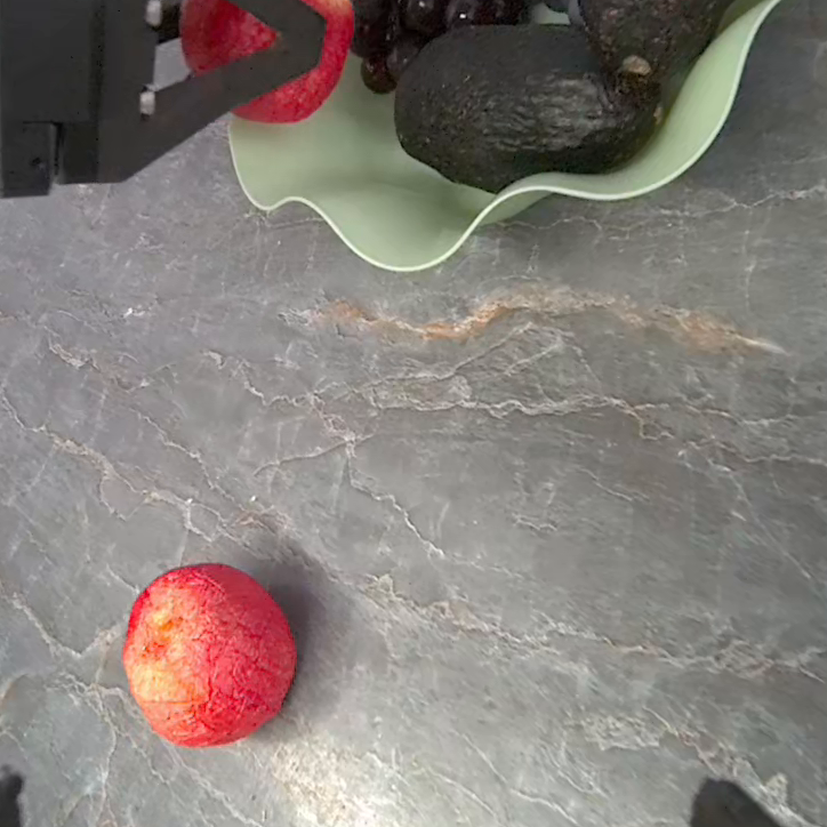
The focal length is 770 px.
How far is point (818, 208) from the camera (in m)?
0.238
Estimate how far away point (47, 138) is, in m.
0.185
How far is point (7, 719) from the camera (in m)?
0.342
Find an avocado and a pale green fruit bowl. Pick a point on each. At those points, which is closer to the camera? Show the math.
Avocado: at (514, 105), depth ≈ 25.2 cm
Pale green fruit bowl: at (331, 162), depth ≈ 29.1 cm
Compare the depths: 25.2 < 29.1
Closer: avocado
